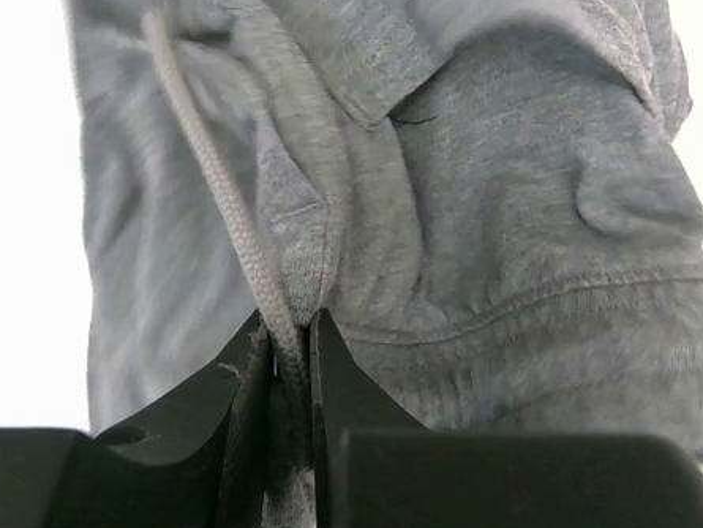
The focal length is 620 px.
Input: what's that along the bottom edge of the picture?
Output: it's a black gripper with two jaws.
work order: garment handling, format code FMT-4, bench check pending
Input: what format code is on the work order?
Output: FMT-4
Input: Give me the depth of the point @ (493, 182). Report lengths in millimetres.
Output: ~169 mm
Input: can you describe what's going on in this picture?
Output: a crumpled grey garment with stitched seams is lying on a white surface. a black gripper is coming in from the bottom, with a light grey cord running down between its jaws.
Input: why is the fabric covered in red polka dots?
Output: no dots, it's plain grey
